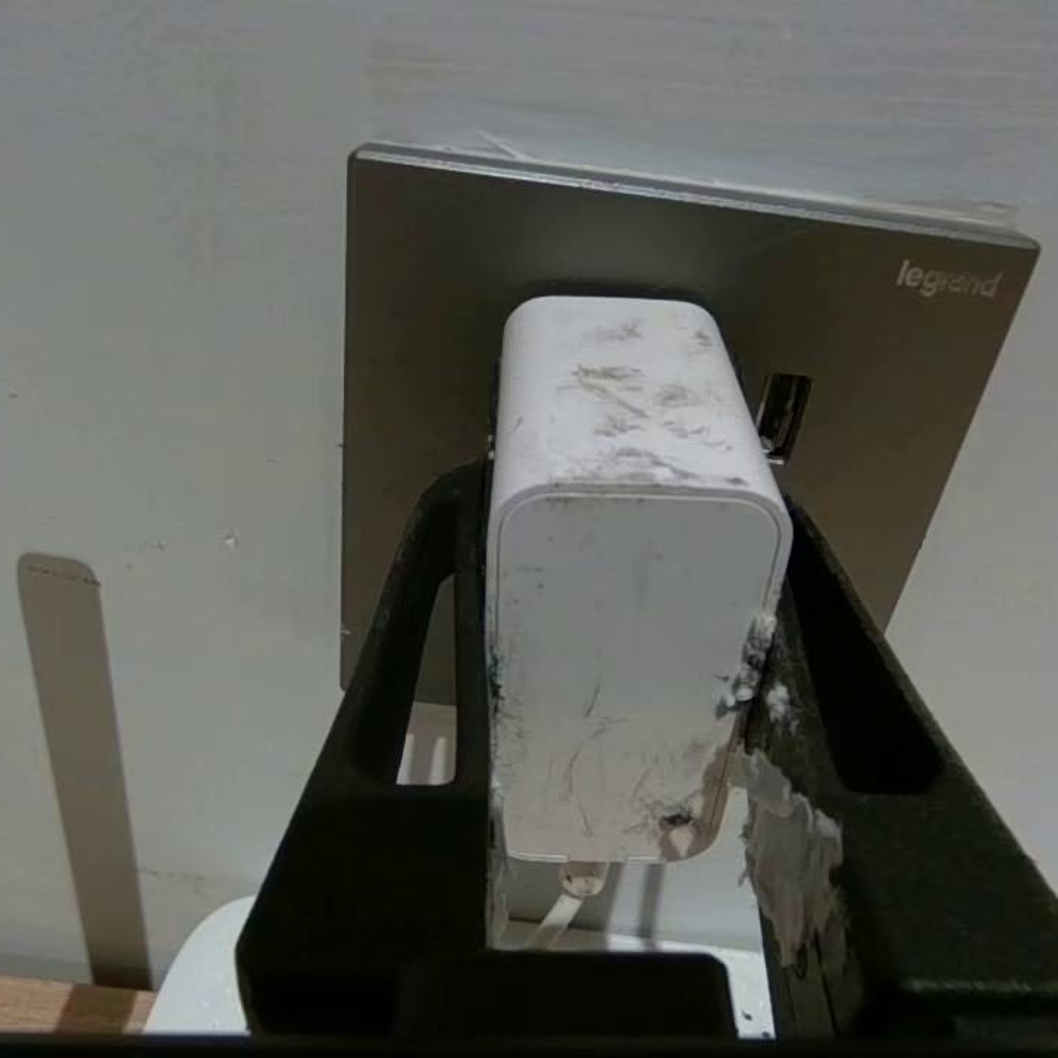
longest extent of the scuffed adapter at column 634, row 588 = 3 inches
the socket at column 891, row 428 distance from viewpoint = 5 inches
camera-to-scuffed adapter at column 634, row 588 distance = 4 inches
